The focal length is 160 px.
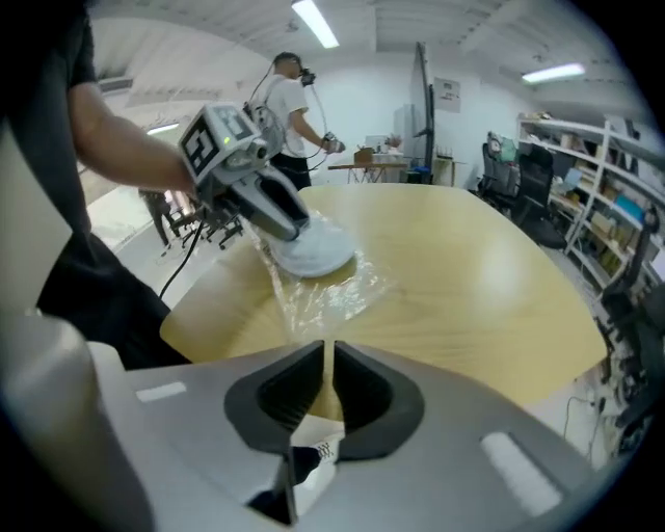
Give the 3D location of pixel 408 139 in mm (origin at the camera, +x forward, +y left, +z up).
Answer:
(1782, -1124, 1792)

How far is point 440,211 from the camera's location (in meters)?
0.307

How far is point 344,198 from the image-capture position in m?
0.410

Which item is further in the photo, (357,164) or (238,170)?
(357,164)

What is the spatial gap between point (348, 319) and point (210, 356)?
146mm

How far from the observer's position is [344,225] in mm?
289

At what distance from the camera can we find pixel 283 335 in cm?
13.7

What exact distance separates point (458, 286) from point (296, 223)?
0.226m

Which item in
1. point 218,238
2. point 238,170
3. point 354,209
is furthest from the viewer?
point 218,238

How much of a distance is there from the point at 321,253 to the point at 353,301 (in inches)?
2.75

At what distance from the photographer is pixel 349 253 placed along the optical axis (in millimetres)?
194

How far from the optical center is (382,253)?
216 millimetres

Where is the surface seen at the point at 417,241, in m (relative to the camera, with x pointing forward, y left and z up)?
(0.227, -0.135, 0.035)

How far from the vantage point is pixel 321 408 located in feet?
0.290

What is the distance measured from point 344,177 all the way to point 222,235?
247.7cm

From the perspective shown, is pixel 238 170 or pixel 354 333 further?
pixel 238 170

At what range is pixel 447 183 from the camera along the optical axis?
93.01 inches

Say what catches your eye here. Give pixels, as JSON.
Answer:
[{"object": "clear plastic bag", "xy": [327, 294]}]
